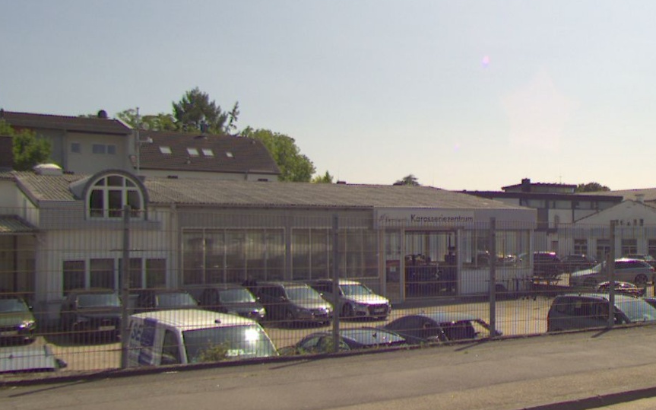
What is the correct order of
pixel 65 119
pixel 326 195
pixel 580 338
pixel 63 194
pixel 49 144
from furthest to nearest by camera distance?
pixel 65 119 > pixel 49 144 > pixel 326 195 > pixel 63 194 > pixel 580 338

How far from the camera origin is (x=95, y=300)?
26.1 ft

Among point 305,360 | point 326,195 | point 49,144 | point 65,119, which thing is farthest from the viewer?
point 65,119

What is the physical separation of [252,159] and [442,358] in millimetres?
66892

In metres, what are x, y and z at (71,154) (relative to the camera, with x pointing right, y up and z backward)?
(-21.95, 4.19, -69.19)

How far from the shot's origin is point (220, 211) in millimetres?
33445

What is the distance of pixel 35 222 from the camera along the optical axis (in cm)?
3067

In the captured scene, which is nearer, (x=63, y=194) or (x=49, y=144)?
(x=63, y=194)

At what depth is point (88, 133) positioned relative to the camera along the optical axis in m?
68.9

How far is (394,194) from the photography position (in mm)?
43172

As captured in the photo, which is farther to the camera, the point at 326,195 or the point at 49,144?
the point at 49,144

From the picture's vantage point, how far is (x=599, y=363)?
8635 millimetres

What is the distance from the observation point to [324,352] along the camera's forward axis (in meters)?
9.15

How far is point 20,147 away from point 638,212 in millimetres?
49878

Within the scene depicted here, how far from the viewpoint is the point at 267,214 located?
34483mm

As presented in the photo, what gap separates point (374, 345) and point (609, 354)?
9.83 ft

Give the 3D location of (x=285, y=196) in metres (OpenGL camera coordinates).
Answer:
(-2.00, 0.38, -38.07)

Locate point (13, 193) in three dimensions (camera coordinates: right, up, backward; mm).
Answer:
(-14307, 434, -36877)

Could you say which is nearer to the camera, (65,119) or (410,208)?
(410,208)

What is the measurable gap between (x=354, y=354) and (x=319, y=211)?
2640 centimetres

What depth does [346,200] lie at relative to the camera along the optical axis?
126 feet

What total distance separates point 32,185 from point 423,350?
2853 cm

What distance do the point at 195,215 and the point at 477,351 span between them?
81.6 feet
